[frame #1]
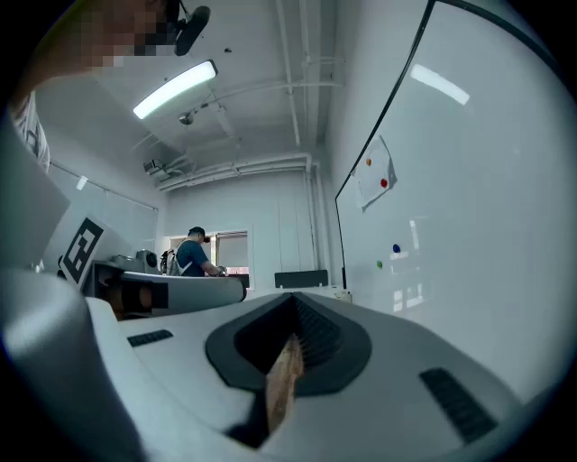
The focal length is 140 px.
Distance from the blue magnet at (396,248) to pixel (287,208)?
192 centimetres
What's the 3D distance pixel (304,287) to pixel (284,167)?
194 centimetres
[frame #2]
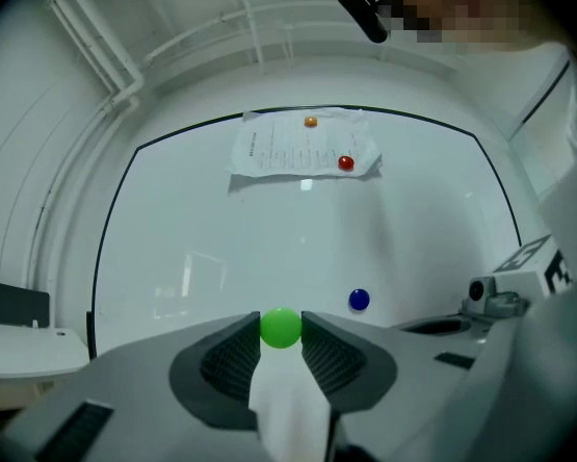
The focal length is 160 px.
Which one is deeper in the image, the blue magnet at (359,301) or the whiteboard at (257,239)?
the whiteboard
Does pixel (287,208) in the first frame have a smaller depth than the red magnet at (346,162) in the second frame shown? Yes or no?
no
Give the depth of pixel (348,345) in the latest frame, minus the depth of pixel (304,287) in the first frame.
-185 centimetres
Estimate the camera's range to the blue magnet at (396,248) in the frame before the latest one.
38 centimetres
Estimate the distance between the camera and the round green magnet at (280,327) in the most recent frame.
10 centimetres
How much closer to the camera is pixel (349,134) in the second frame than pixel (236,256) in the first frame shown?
195 centimetres
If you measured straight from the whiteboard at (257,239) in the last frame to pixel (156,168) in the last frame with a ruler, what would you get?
37 centimetres
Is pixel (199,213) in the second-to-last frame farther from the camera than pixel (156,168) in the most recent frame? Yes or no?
yes
